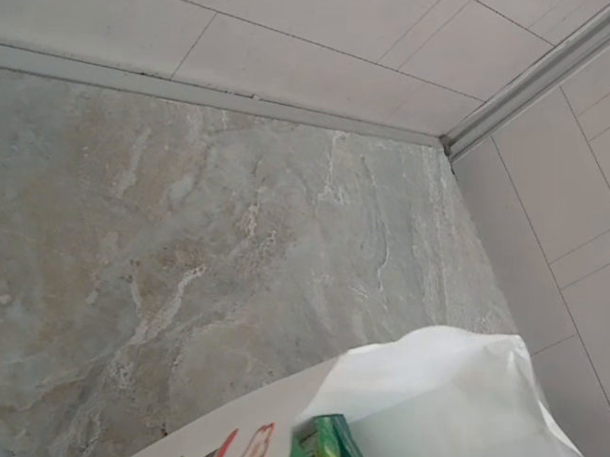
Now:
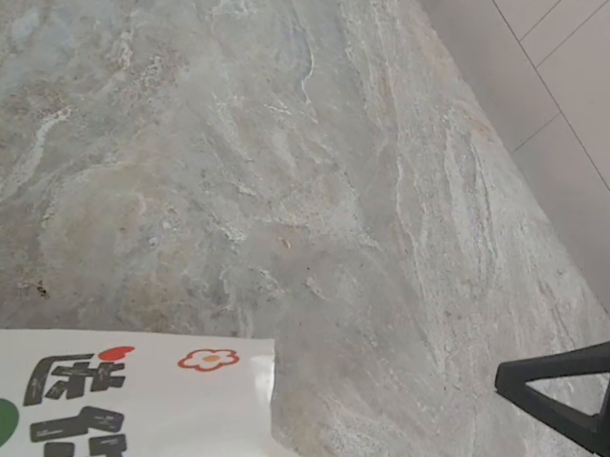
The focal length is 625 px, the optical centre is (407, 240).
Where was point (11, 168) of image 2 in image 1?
[155, 313]
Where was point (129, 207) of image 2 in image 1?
[238, 366]
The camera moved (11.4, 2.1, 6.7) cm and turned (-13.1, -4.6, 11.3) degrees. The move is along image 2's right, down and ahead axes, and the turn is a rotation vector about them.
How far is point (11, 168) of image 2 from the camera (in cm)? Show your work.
Same point in image 1: (155, 313)
Lens distortion: small, but non-square pixels can throw off triangulation
Estimated depth ≈ 40.9 cm
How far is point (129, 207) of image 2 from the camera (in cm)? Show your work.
Same point in image 1: (238, 366)
Lens distortion: small, but non-square pixels can throw off triangulation
Estimated depth ≈ 44.4 cm
